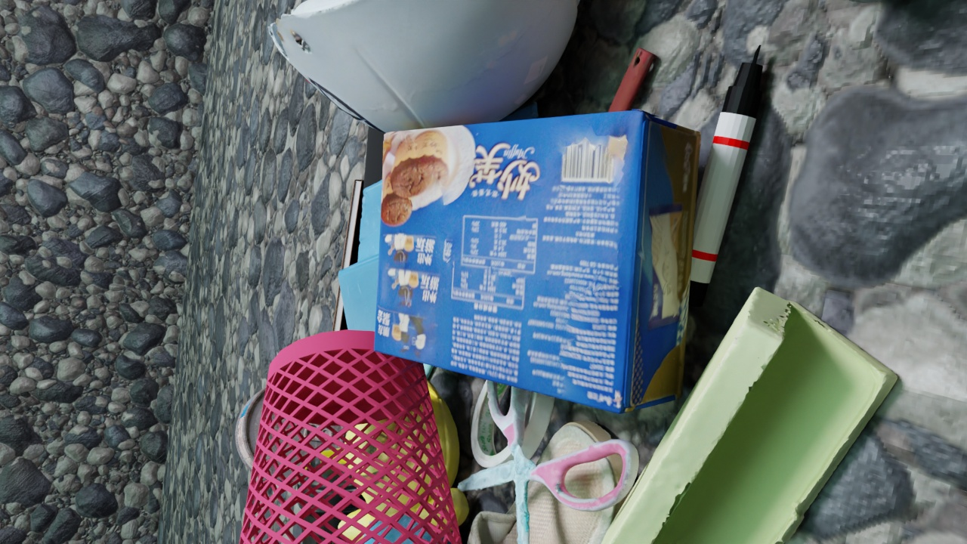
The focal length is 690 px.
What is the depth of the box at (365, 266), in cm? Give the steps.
Edges: (534, 101), (357, 330)
Physical size ≈ 23.9 cm
Size in the image = √((534 − 357)² + (330 − 101)²) = 289 px
Depth = focal length × physical size ÷ size in the image = 690 × 23.9 ÷ 289 = 57.1 cm
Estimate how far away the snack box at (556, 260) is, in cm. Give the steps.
Edges: (377, 264), (690, 264)
Physical size ≈ 19.6 cm
Size in the image = 690 − 377 = 313 px
Depth = focal length × physical size ÷ size in the image = 690 × 19.6 ÷ 313 = 43.2 cm
